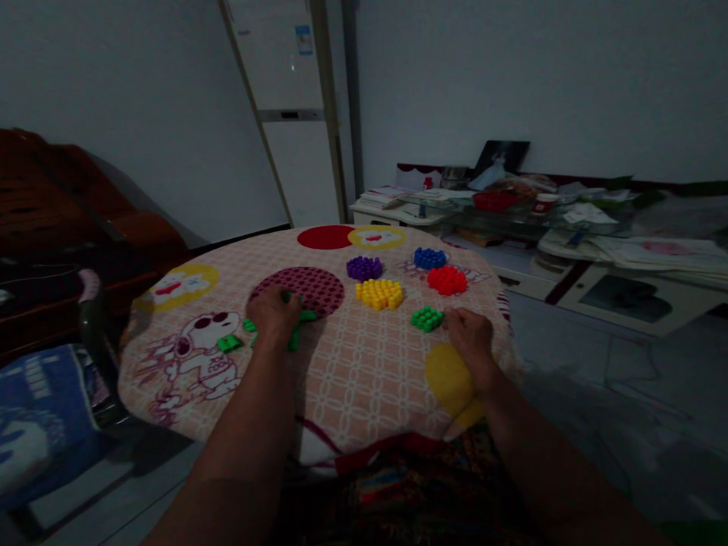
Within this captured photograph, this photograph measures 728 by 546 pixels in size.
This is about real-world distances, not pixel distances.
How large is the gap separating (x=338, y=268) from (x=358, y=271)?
0.086 meters

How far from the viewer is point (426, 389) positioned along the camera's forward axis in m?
0.341

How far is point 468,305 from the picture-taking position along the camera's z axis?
49.0 centimetres

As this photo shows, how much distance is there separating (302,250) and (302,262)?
3.53 inches

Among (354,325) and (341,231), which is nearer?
(354,325)

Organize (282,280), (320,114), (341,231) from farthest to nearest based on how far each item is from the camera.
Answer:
1. (320,114)
2. (341,231)
3. (282,280)

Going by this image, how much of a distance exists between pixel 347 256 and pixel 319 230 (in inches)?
10.06

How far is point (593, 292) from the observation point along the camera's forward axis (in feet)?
3.186

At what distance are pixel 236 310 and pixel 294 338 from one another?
185 mm

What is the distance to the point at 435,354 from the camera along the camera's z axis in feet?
1.274

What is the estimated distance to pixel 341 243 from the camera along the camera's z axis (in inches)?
30.96

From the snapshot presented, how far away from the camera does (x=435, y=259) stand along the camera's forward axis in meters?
0.603

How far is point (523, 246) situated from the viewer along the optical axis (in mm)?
1310

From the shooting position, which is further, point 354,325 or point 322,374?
point 354,325

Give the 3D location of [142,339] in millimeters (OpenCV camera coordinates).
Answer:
(-418, 168, 466)

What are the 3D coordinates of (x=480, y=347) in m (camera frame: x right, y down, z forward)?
(0.174, 0.149, 0.343)

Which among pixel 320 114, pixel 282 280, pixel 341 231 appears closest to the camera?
pixel 282 280

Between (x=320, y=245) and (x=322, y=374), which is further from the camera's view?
(x=320, y=245)

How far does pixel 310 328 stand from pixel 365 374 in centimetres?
15.3

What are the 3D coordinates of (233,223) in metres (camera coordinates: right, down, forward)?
(-0.910, -0.455, 1.741)

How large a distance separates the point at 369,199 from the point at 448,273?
1056 mm

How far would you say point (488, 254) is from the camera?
1279mm

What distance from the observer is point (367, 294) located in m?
0.489
